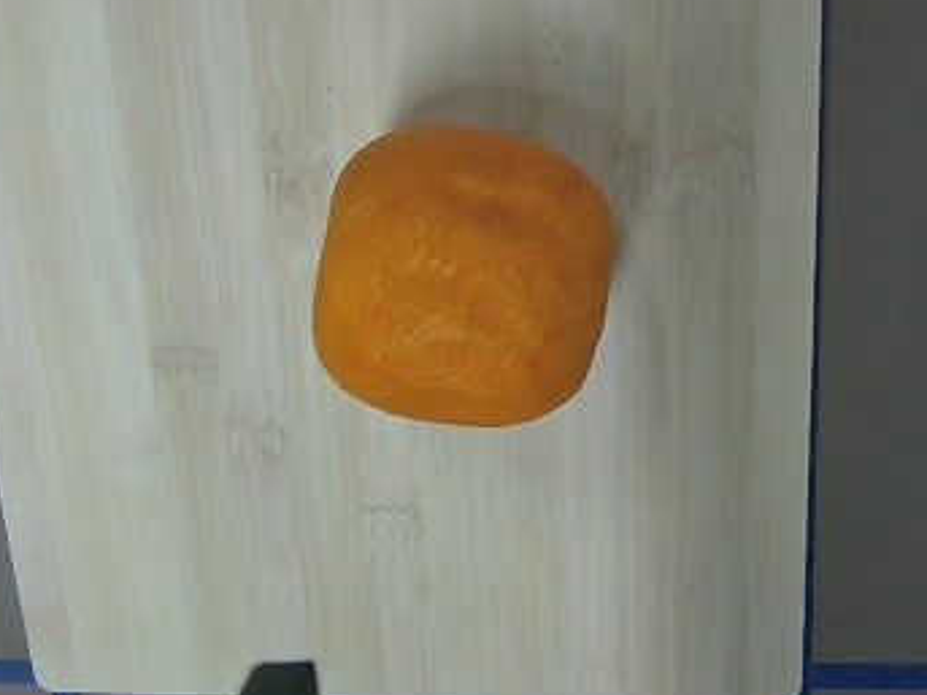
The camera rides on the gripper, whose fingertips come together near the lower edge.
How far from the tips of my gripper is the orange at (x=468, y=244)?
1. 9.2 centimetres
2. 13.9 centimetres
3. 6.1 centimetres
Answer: 2
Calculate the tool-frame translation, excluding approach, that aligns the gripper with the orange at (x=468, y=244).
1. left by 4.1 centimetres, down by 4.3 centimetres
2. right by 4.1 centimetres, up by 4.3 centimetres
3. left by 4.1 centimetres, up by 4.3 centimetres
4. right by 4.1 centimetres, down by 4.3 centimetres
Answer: 3
